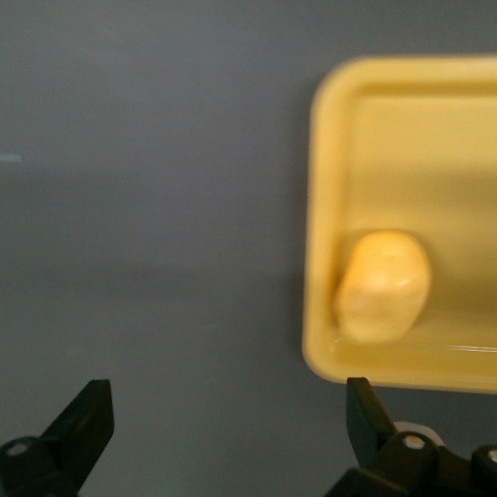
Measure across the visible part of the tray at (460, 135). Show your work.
True size: about 26.3 cm
Edges: (443, 57), (443, 389)
Size in pixels = 389 - 57 = 332 px
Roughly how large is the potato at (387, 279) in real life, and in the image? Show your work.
True size: about 9.6 cm
Edges: (362, 344), (406, 233)
Size in pixels = sqrt((406 - 362)^2 + (344 - 233)^2) = 119 px
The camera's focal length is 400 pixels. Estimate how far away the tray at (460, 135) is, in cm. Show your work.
Distance from the camera = focal length * true size / size in pixels = 400 * 26.3 / 332 = 31.7 cm
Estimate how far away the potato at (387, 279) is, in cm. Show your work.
Distance from the camera = focal length * true size / size in pixels = 400 * 9.6 / 119 = 32.3 cm
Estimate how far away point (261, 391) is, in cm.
41.2
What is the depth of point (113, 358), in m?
0.421
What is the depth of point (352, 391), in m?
0.139
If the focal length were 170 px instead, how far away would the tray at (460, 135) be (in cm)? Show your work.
Distance from the camera = focal length * true size / size in pixels = 170 * 26.3 / 332 = 13.5 cm
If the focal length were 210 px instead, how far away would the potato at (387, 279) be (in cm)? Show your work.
Distance from the camera = focal length * true size / size in pixels = 210 * 9.6 / 119 = 16.9 cm
